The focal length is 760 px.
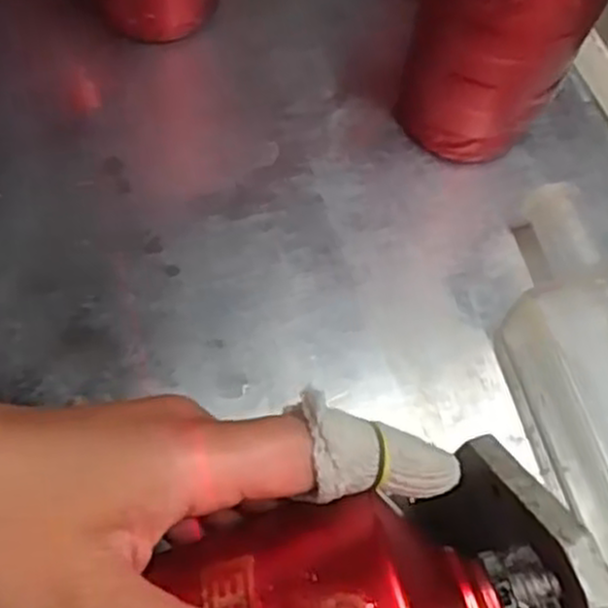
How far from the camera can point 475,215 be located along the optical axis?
0.427 meters

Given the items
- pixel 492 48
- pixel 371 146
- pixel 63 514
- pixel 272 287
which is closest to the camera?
pixel 63 514

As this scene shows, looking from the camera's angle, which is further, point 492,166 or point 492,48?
point 492,166

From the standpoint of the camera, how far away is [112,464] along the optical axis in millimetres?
210

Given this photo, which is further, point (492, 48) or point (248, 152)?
point (248, 152)

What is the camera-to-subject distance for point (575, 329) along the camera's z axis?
0.352 meters

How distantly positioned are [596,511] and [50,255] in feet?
0.919

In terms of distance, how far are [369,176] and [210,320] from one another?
0.124 m

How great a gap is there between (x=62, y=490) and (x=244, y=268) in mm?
210

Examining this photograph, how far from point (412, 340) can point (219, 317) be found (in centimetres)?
9.8

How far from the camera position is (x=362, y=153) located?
44.0 cm

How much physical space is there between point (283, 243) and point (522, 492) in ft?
0.643

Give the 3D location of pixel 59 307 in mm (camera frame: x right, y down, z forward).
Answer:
(-125, 0, 385)

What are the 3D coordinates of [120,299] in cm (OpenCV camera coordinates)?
(-9.5, -0.4, 38.9)

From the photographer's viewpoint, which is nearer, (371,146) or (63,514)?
(63,514)

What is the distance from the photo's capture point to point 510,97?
38.2cm

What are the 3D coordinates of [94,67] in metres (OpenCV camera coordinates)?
(-0.133, -0.150, 0.458)

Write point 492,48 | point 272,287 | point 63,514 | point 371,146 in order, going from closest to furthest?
1. point 63,514
2. point 492,48
3. point 272,287
4. point 371,146

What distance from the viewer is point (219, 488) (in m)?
0.218

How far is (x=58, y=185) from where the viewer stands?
41.5 centimetres

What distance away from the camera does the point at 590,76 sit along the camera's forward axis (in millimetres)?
514

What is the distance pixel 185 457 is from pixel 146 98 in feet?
0.953

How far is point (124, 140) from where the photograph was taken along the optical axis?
16.94 inches
